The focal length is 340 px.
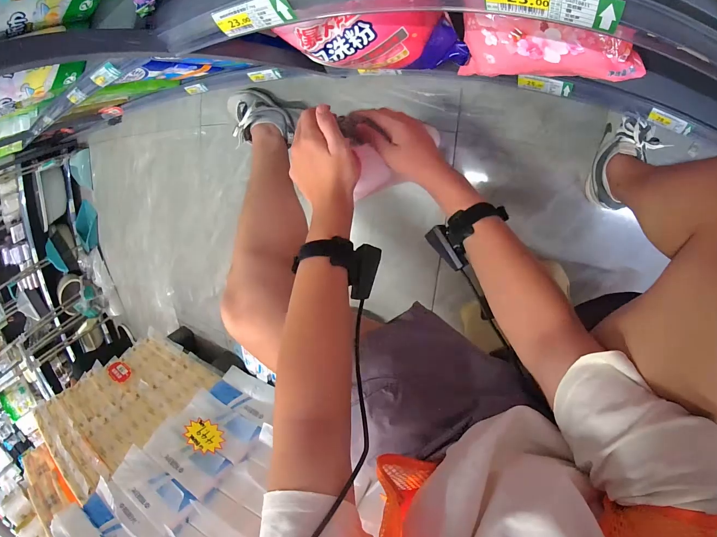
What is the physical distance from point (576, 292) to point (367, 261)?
1.552 ft

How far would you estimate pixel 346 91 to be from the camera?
68.3cm

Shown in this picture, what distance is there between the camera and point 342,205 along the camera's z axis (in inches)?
15.92

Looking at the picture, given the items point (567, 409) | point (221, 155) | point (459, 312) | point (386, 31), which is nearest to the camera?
point (567, 409)

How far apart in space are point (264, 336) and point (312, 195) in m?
0.198

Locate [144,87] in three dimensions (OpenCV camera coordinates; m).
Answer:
(-0.576, -0.471, 0.654)

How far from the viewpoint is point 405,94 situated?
631 mm

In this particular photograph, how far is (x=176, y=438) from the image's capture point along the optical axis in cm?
75.1

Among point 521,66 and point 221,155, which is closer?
point 521,66

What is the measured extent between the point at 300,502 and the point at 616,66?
0.649m

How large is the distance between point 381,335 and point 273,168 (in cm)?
37.3

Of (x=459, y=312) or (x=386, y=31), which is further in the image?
(x=459, y=312)

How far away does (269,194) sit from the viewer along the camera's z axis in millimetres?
579

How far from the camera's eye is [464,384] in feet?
1.384

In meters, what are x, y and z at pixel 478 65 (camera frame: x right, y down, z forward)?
(0.174, -0.311, 0.416)

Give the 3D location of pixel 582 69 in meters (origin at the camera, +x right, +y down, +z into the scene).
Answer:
(0.313, -0.291, 0.337)

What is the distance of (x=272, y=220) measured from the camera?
536 millimetres

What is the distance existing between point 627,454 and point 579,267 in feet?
1.643

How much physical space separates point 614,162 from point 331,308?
1.624ft

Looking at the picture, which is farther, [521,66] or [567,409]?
[521,66]

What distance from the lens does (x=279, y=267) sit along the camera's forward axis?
0.477 m

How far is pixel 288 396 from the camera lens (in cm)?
29.8

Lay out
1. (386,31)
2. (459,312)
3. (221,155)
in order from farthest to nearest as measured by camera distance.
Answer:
(221,155) > (459,312) > (386,31)
